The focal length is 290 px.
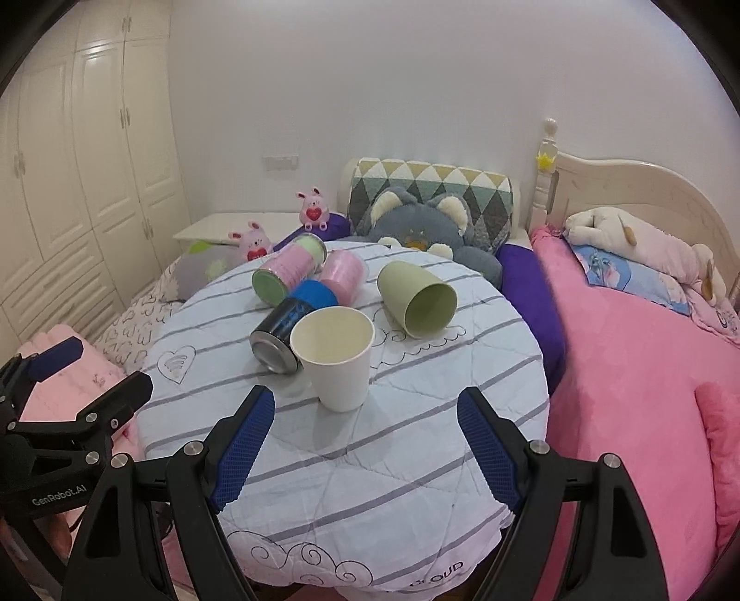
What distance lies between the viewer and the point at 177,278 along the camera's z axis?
1.167m

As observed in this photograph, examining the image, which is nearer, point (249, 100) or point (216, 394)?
point (216, 394)

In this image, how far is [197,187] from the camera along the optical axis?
1603 millimetres

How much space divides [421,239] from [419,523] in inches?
35.45

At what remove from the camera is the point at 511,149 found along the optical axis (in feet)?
3.049

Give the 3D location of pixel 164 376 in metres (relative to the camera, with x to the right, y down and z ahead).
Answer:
(-0.260, 0.078, 0.299)

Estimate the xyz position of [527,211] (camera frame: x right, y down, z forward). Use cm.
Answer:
(73.2, -47.1, 106.1)

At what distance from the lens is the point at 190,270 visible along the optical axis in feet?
3.793

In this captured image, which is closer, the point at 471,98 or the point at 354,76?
the point at 471,98

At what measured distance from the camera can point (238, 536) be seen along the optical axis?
166 mm

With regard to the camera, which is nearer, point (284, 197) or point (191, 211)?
point (284, 197)

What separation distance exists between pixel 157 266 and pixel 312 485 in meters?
2.086

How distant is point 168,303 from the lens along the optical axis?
3.806ft

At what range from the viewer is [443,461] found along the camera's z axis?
22.5cm

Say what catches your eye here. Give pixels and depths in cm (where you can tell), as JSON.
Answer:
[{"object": "round striped table", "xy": [370, 463], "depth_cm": 22.8}, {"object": "green cup", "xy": [416, 303]}, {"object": "pink bed", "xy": [648, 370]}, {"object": "white paper cup", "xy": [336, 356]}]

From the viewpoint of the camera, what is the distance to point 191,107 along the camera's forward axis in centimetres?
121.5

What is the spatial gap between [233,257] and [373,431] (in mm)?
1112

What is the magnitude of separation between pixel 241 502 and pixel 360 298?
1.040ft
